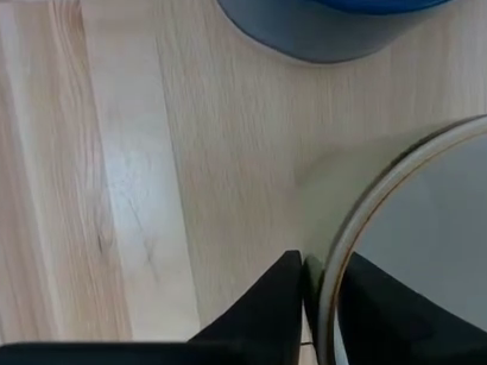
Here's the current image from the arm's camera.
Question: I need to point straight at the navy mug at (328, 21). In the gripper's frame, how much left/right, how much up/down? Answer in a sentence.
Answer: In the gripper frame, pointing the fingers straight at the navy mug at (328, 21) calls for a shift of 0.5cm to the right and 6.7cm up.

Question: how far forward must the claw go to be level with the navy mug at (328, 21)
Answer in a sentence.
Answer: The navy mug at (328, 21) lies ahead of the gripper tips, along the gripper axis, by 4.1cm.

